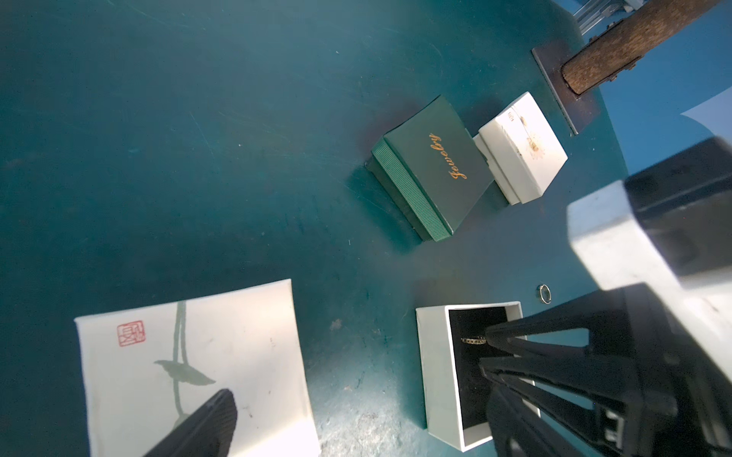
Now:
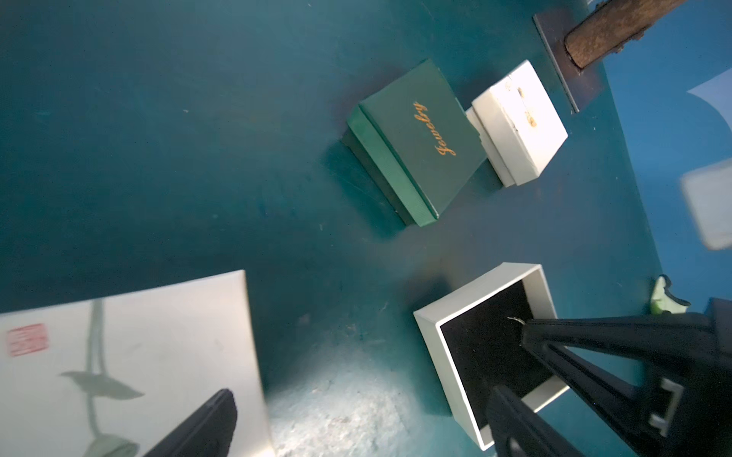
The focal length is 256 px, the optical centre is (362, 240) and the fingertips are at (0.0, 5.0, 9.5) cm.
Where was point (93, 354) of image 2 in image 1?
[178, 346]
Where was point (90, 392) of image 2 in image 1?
[175, 378]
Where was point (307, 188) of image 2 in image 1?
[337, 209]
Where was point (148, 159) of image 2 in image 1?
[210, 186]
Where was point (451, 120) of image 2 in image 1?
[462, 148]
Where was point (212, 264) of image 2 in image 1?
[261, 274]
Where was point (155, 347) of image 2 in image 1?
[223, 342]
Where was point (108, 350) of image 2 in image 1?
[188, 344]
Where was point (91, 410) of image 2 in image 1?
[176, 393]
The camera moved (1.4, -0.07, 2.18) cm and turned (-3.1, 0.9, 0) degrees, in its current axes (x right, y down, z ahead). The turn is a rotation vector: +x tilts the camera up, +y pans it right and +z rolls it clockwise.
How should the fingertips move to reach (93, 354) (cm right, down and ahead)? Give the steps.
Match in image 1: (178, 346)
Lens distortion: small
Without the rotation = (178, 346) rotated by (3.1, -0.9, 0) degrees = (176, 331)
Disparity in x = 176 - 93 = 83 px
Pixels from centre = 176 - 362 = -186 px
Depth = (focal length * move right - pixels from centre * move ahead) / disparity = (256 * 1.4 - (-186) * 2.18) / 83 = (358.4 - (-405.48)) / 83 = 763.88 / 83 = 9.2 cm
Right of the camera: about -9.7 cm
Down from the camera: about 3.8 cm
Offset = (right, down, depth) - fingertips = (-9.7, 3.8, 9.2) - (0.0, 5.0, 9.5) = (-9.7, -1.2, -0.3) cm
Would the fingertips close on that exact spot? no
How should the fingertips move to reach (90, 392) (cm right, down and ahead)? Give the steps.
Match in image 1: (175, 378)
Lens distortion: small
Without the rotation = (175, 378) rotated by (3.1, -0.9, 0) degrees = (174, 362)
Disparity in x = 174 - 90 = 84 px
Pixels from centre = 174 - 362 = -188 px
Depth = (focal length * move right - pixels from centre * move ahead) / disparity = (256 * 1.4 - (-188) * 2.18) / 84 = (358.4 - (-409.84)) / 84 = 768.24 / 84 = 9.1 cm
Right of the camera: about -9.8 cm
Down from the camera: about 5.1 cm
Offset = (right, down, depth) - fingertips = (-9.8, 5.1, 9.1) - (0.0, 5.0, 9.5) = (-9.8, 0.1, -0.4) cm
Would the fingertips close on that exact spot? no
